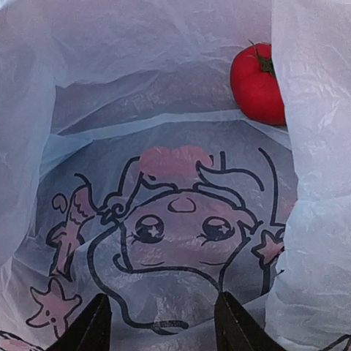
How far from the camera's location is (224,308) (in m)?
0.079

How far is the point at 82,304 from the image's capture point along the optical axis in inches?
5.64

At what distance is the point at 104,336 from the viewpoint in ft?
0.269

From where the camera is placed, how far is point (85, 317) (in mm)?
71

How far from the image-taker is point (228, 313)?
0.074m

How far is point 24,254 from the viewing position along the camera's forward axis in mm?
158

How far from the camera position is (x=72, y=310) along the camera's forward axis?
0.141 metres

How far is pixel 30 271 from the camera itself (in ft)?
0.500

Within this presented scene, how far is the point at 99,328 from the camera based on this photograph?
0.247ft
